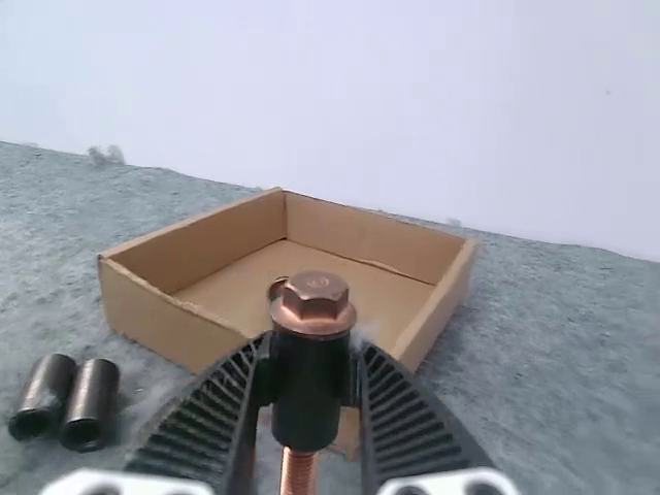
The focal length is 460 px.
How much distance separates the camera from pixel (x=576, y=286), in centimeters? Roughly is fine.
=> ~33 centimeters
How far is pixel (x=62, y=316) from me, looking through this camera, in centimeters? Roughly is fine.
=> ~26 centimeters
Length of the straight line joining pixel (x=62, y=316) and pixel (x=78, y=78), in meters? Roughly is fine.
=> ~0.33 meters
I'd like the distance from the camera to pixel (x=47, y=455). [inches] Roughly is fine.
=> ~7 inches
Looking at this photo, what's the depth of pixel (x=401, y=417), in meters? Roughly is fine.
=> ~0.09 meters
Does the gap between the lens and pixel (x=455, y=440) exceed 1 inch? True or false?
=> true
